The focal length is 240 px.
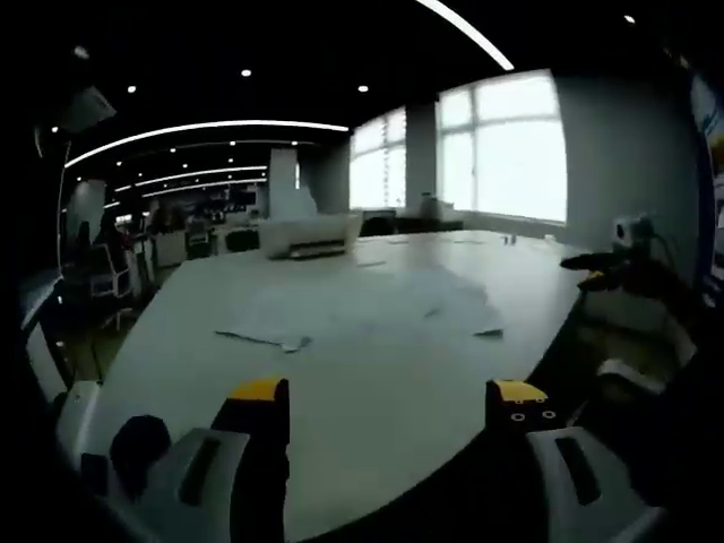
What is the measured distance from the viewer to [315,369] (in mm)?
258

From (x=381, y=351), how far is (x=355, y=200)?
4.710 m

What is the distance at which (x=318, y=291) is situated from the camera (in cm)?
51.8

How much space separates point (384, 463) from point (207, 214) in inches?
284.27

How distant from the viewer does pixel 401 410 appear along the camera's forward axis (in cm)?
20.0

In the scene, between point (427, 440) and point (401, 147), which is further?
point (401, 147)

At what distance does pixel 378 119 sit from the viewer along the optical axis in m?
3.752

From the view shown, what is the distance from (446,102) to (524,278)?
3085 millimetres

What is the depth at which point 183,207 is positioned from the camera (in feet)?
15.274

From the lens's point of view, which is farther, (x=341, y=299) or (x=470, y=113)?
(x=470, y=113)

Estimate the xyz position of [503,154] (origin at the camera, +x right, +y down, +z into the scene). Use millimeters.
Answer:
(1344, -1300, 2170)

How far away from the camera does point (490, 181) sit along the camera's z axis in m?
2.398

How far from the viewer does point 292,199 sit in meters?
1.107

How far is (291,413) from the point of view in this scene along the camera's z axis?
186mm

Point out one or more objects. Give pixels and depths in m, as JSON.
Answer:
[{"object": "white printer", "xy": [308, 235], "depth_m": 0.932}, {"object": "table", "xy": [385, 385], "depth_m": 0.237}, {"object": "scattered papers", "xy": [373, 303], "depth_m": 0.455}]

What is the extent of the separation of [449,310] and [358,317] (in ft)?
0.545

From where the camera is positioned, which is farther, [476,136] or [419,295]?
[476,136]

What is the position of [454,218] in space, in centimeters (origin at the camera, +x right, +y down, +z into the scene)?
(84.9, -62.8, 270.3)
